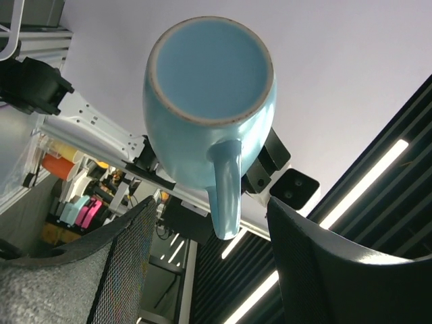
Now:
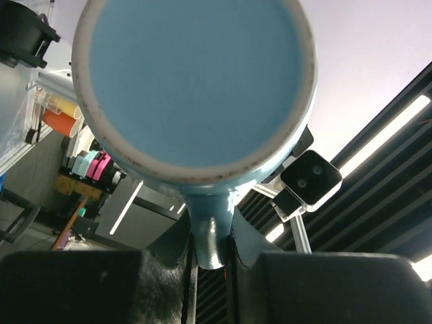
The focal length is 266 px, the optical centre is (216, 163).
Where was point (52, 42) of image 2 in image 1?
[67, 93]
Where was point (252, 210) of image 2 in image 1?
[246, 256]
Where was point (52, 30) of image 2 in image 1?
[68, 83]
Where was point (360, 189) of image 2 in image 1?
[352, 231]
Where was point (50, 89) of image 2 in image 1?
[53, 135]
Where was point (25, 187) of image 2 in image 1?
[8, 236]
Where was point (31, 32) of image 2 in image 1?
[50, 85]
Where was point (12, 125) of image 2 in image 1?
[13, 168]
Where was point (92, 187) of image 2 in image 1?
[80, 235]
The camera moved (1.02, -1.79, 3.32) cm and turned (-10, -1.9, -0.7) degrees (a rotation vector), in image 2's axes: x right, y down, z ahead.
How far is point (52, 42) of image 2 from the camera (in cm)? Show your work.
Match in image 1: (67, 93)
Lens distortion: small
Without the rotation = (67, 93) rotated by (10, 1.9, 0.7) degrees = (70, 40)
Parallax in x = 70 - 52 = 18 px
Pixels from centre = 70 - 216 = -146 px
Depth = (focal length * move right - pixels from centre * move ahead) / parallax = (266 * 1.02 - (-146) * 3.32) / 18 = (271.32 - (-484.72)) / 18 = 756.04 / 18 = 42.0 cm
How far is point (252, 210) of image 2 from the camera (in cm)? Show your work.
Match in image 1: (246, 256)
Lens distortion: small
Without the rotation = (246, 256) rotated by (10, 1.9, 0.7) degrees = (253, 207)
Parallax in y = 207 - 210 = -3 px, too small to triangulate
Estimated depth ≈ 331.4 cm
